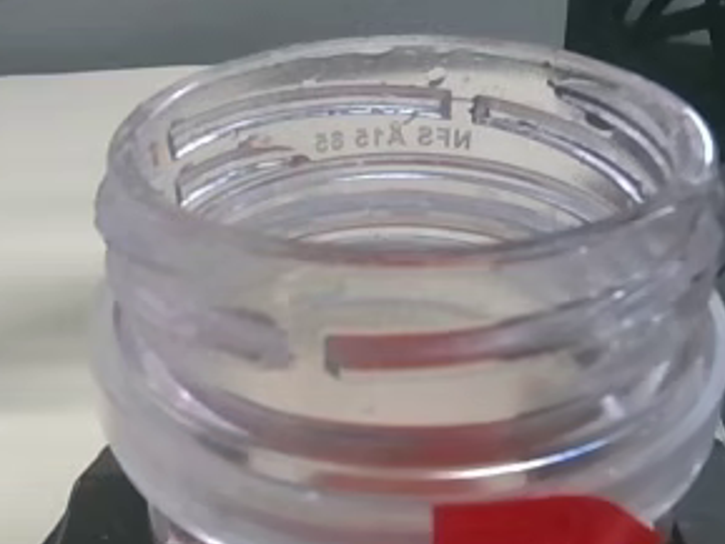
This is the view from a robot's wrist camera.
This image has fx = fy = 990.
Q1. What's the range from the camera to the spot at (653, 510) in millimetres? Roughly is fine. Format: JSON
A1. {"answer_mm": 63}

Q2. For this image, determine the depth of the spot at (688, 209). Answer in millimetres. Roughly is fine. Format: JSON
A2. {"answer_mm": 62}

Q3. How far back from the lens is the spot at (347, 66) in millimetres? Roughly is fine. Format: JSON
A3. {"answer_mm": 78}

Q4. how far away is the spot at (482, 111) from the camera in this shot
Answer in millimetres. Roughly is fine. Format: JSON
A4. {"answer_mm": 78}

